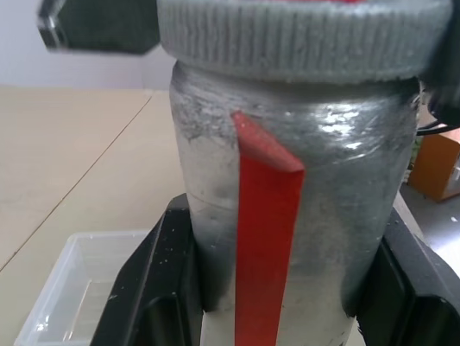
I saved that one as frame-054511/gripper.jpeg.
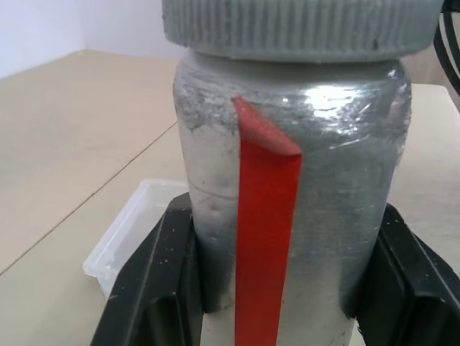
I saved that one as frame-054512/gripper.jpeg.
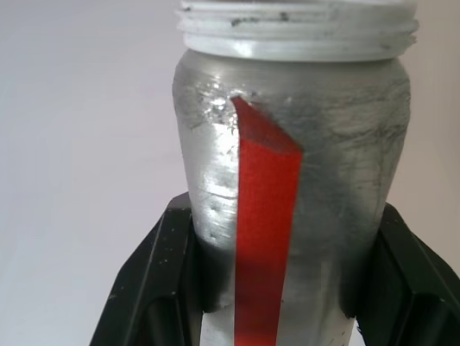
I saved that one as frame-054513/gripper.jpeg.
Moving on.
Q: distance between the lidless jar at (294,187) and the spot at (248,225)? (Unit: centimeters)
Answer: ~1.1 centimeters
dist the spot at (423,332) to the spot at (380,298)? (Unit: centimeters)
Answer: ~1.0 centimeters
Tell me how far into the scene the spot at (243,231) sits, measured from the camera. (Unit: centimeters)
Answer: ~6.1 centimeters
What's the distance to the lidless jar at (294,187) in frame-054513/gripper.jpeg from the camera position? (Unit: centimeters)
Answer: ~5.6 centimeters
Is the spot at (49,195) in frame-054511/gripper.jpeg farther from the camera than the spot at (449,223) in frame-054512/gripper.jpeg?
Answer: yep
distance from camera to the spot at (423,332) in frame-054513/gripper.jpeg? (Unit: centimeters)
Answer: ~6.1 centimeters
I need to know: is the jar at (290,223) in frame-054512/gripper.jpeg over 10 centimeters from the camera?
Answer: nope
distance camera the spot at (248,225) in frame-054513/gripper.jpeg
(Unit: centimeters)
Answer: ~6.0 centimeters
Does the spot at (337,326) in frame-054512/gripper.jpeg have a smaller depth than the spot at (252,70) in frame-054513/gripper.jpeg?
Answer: nope
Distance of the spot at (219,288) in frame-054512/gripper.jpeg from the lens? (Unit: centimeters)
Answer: ~7.3 centimeters
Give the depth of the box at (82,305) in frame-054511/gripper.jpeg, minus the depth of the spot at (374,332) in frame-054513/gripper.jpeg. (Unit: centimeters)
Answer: 17.7 centimeters
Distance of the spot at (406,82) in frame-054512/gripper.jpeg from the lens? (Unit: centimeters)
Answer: ~6.1 centimeters
